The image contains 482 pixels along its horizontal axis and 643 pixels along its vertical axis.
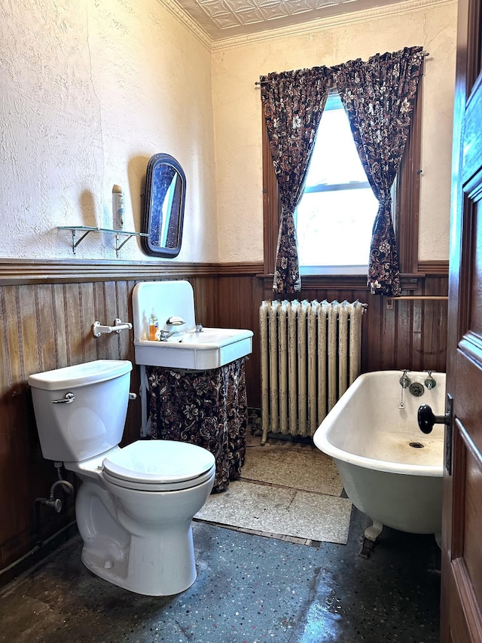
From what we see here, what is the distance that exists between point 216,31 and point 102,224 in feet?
5.83

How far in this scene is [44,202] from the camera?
6.01ft

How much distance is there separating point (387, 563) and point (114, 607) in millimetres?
1058

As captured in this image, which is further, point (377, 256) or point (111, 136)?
point (377, 256)

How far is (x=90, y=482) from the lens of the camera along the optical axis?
1.77 meters

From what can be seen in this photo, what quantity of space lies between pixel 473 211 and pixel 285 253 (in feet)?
7.41

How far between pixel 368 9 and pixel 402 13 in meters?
0.21

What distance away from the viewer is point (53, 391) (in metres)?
1.66

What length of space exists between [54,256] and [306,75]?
81.7 inches

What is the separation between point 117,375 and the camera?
186cm

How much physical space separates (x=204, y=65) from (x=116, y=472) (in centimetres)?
280

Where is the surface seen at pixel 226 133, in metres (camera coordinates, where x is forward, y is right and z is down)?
(3.21, -0.11, -1.38)

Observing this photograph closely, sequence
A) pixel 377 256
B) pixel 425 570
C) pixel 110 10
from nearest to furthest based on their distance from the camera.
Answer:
pixel 425 570 → pixel 110 10 → pixel 377 256

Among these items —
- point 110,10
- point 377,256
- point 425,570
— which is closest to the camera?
point 425,570

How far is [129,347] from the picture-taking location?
2361mm

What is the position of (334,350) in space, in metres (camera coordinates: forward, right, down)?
(2.81, 0.60, 0.19)

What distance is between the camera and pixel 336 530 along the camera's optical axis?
1.99 metres

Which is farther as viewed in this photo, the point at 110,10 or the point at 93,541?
the point at 110,10

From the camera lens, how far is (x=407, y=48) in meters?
2.65

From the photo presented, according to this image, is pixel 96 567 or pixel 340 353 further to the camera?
pixel 340 353

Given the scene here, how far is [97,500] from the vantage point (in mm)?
1785

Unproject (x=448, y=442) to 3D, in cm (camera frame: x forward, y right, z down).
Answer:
(84, 40, 23)

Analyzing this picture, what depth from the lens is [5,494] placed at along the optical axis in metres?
1.68
